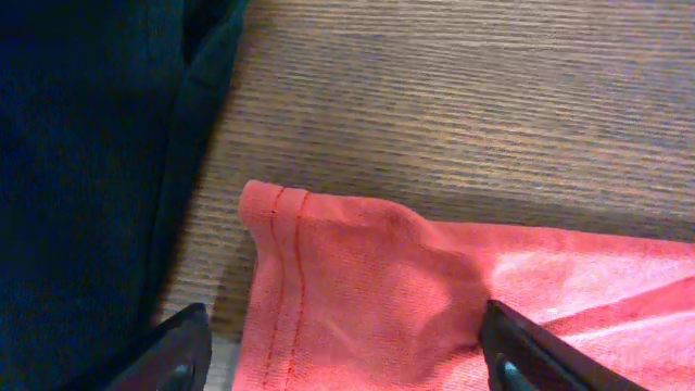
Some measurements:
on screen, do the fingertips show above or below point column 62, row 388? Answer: Above
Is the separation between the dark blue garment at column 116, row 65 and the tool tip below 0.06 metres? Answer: No
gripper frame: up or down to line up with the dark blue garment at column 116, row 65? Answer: Up
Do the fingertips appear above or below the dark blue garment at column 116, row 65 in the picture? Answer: Below
